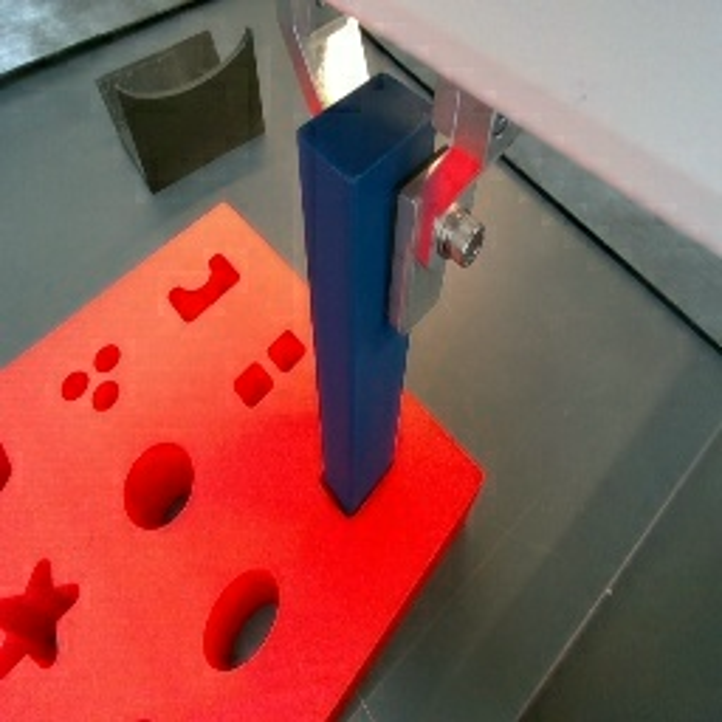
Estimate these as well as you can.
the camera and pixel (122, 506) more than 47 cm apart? No
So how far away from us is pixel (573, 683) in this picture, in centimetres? 21.5 cm
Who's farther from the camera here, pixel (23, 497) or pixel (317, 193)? Pixel (23, 497)
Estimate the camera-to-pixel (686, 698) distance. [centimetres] 16.5 cm
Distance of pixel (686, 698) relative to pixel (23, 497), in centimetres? 30.0 cm
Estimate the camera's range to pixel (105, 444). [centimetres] 23.4 cm
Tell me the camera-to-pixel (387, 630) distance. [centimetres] 20.4 cm
